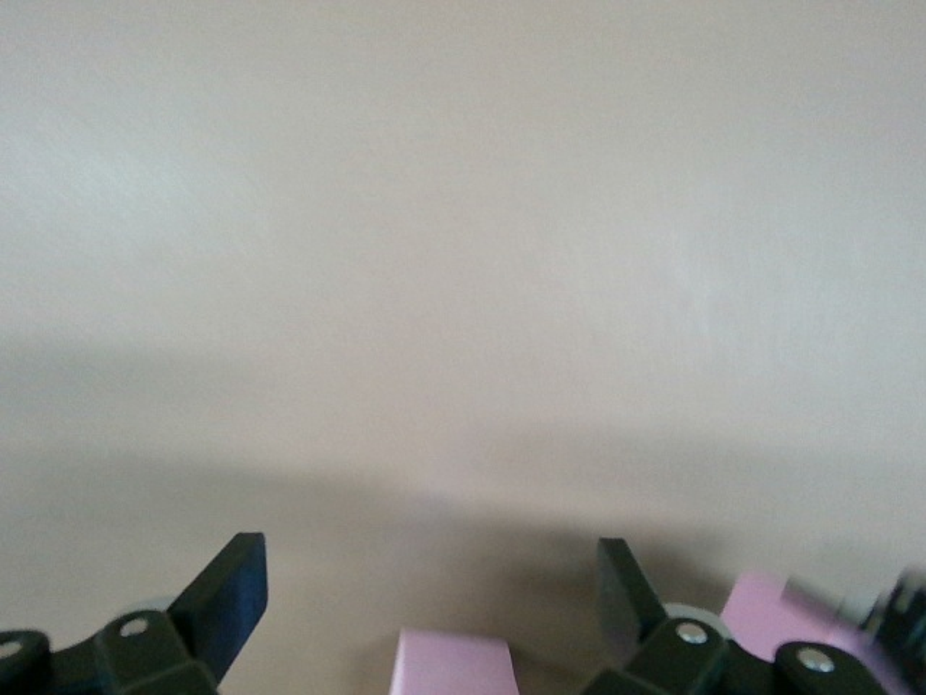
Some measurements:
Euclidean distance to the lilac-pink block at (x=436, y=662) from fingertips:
16 cm.
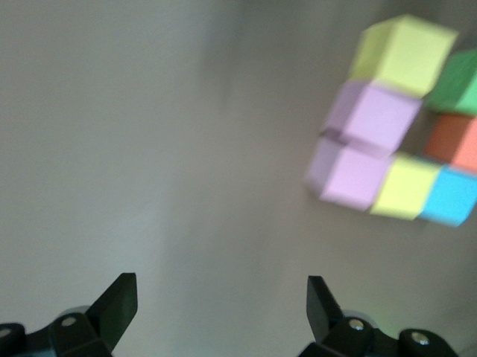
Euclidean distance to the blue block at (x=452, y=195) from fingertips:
32 cm.
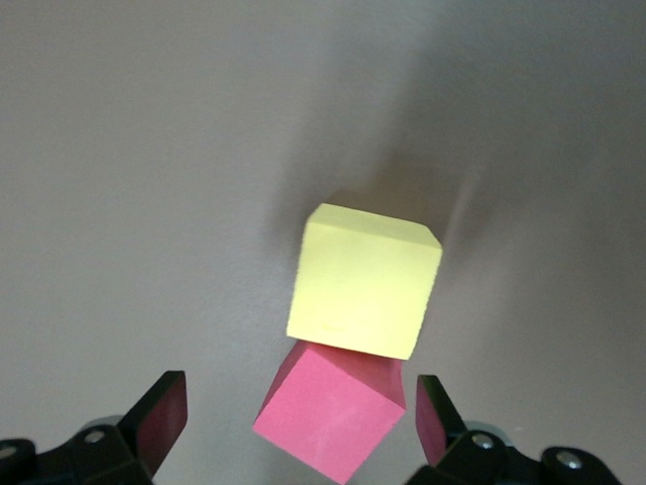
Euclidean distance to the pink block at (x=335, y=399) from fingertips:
4 cm.
